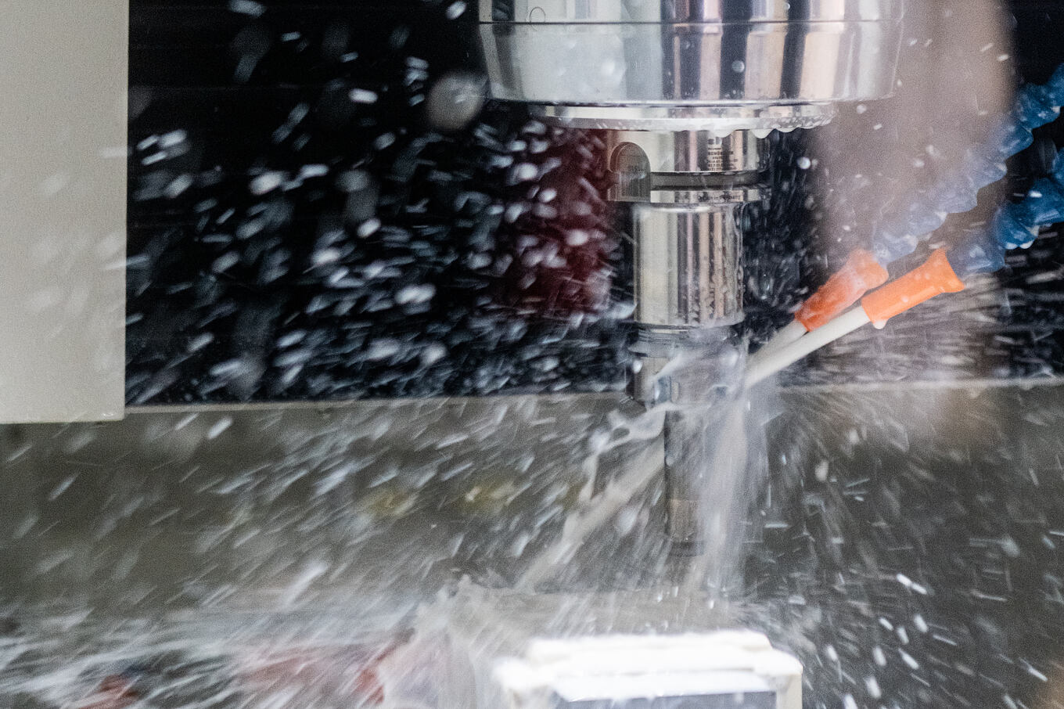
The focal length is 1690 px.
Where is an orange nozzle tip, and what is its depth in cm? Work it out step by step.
Position in the image: (913, 289)
Edge pixels: (865, 313), (952, 268)
Size in pixels = √((952 - 865)² + (313 - 268)²) = 98 px
Actual size ≈ 3.5 cm
Depth = focal length × actual size / size in pixels = 1690 × 3.5 / 98 = 60.4 cm
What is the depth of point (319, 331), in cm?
67.2
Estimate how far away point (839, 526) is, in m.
0.69
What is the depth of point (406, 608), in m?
0.65
